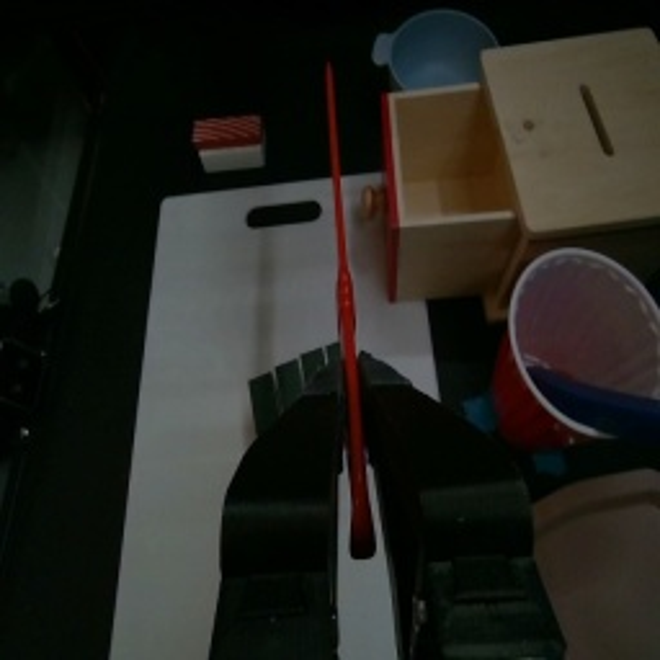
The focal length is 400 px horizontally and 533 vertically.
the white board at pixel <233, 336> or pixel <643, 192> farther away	the white board at pixel <233, 336>
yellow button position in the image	yellow button not found
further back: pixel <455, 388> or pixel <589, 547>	pixel <455, 388>
